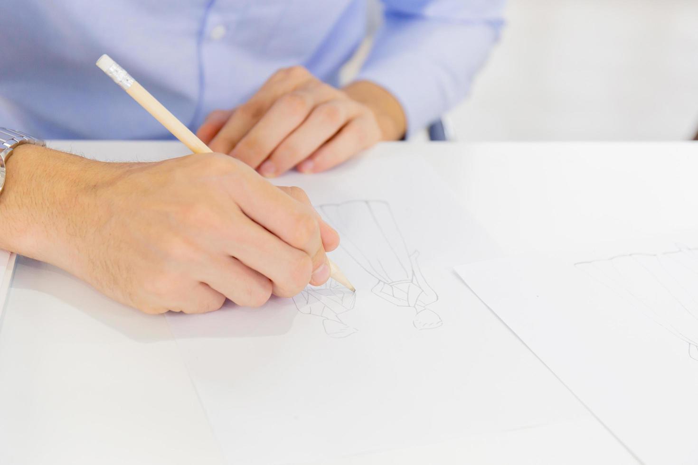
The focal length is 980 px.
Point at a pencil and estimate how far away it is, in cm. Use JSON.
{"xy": [176, 127], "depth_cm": 49.0}
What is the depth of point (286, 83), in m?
0.625
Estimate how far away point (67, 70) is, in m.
0.656
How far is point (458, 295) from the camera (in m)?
0.498
